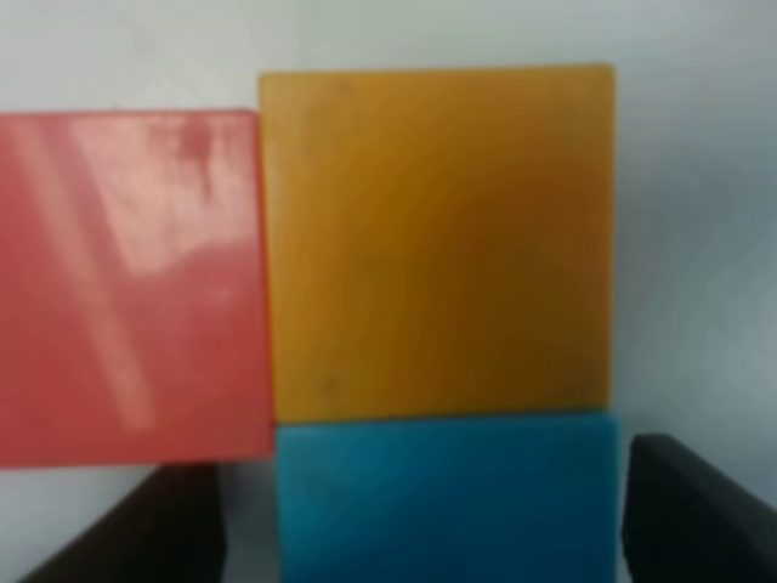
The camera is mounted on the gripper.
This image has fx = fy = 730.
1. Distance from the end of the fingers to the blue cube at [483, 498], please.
Around 29 mm to the blue cube at [483, 498].
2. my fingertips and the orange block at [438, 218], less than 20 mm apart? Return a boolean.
False
